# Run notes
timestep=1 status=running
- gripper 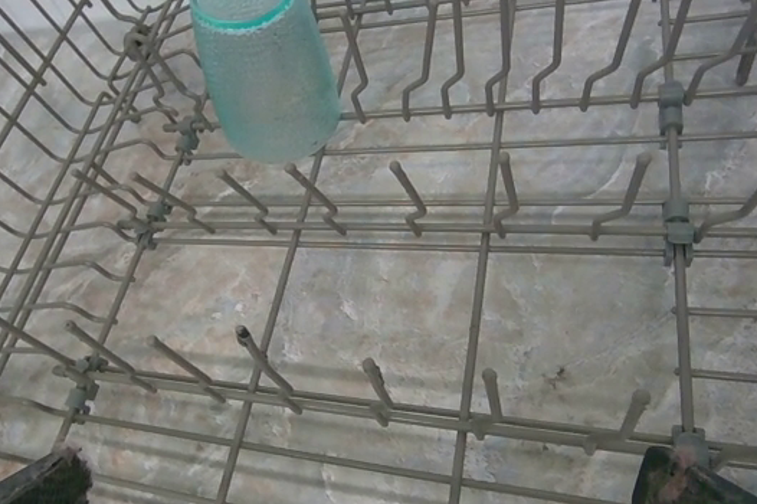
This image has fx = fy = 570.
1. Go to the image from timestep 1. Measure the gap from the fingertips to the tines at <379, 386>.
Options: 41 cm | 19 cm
19 cm
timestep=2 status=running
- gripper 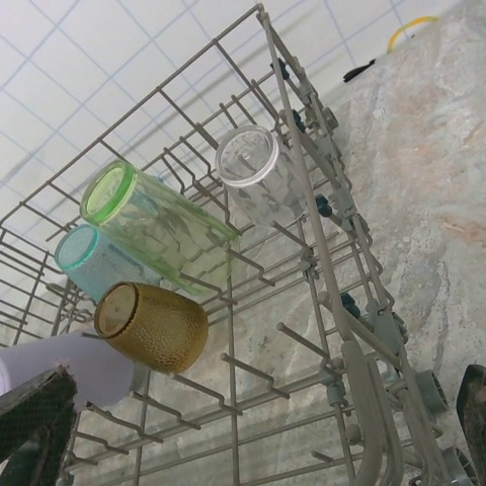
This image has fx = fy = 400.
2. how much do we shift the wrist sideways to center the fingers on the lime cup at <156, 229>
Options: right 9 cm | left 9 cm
left 9 cm
